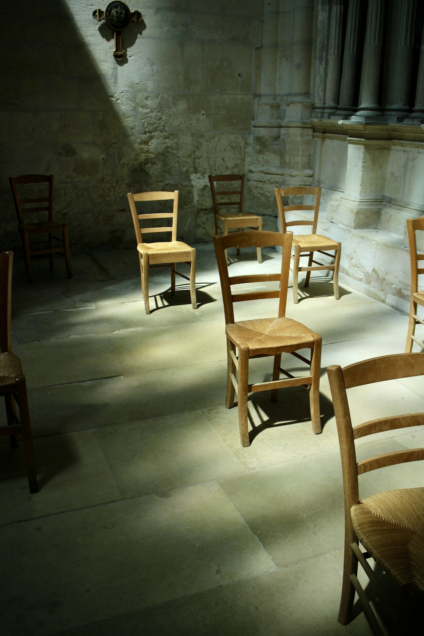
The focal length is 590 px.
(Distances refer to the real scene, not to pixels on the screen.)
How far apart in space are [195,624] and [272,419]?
4.35 feet

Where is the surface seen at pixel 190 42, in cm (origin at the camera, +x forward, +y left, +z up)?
(623, 23, 293)

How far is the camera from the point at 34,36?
222 inches

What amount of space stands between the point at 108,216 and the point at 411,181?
10.5 ft

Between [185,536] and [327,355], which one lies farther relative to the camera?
[327,355]

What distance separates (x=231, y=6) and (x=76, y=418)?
5144 millimetres

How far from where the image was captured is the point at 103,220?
6.43 metres

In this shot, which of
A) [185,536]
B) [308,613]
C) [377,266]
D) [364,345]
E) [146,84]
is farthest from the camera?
[146,84]

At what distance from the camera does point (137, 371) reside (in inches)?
139

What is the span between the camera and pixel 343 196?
18.0ft

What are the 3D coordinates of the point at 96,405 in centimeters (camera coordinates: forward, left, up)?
(312, 61, -47)

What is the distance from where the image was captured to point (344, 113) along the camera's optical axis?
585cm

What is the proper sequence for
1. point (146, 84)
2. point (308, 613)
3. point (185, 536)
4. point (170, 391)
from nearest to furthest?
point (308, 613) → point (185, 536) → point (170, 391) → point (146, 84)

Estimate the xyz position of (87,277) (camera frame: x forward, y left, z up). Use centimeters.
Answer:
(551, 117, 38)

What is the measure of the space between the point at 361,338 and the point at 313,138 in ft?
10.3

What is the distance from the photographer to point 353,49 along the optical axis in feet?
18.6

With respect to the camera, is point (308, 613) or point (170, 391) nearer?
point (308, 613)

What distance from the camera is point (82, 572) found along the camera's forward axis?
1979mm

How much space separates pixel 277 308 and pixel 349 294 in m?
0.80

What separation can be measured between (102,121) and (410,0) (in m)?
3.12

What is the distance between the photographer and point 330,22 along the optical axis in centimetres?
582

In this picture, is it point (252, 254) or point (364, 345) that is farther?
point (252, 254)

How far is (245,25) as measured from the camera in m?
6.39
